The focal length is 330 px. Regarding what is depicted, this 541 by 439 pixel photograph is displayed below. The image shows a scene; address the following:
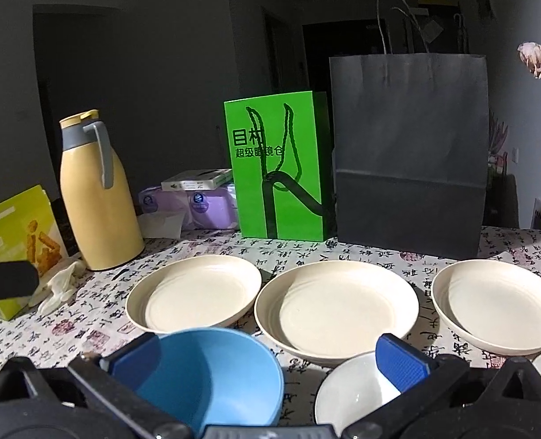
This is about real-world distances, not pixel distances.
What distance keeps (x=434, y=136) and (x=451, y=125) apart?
0.034 metres

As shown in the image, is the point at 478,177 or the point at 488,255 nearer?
the point at 478,177

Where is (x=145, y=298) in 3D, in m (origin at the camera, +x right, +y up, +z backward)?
(-0.196, -0.121, -0.482)

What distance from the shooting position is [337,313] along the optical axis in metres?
0.409

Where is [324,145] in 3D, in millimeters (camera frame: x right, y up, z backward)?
(97, 135, -580)

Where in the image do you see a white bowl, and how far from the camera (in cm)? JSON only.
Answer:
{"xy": [353, 389], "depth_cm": 24.7}

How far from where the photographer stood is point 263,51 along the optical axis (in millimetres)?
3225

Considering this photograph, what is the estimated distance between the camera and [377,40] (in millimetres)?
4017

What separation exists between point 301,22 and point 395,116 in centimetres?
457.8

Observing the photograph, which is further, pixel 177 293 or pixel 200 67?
pixel 200 67

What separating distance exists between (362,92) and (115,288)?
0.540 m

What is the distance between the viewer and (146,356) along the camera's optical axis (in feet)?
0.368

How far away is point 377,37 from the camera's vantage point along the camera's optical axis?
399.9 centimetres

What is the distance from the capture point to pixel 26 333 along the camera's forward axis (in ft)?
1.383

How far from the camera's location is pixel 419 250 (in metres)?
0.529

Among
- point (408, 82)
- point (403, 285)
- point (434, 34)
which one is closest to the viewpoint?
point (403, 285)

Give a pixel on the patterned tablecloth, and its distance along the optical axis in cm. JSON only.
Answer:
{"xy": [357, 248], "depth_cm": 57.9}

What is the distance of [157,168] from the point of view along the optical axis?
3.303 meters

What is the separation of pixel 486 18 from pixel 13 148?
147.98 inches

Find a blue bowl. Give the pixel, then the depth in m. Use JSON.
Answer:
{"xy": [219, 377], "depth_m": 0.298}
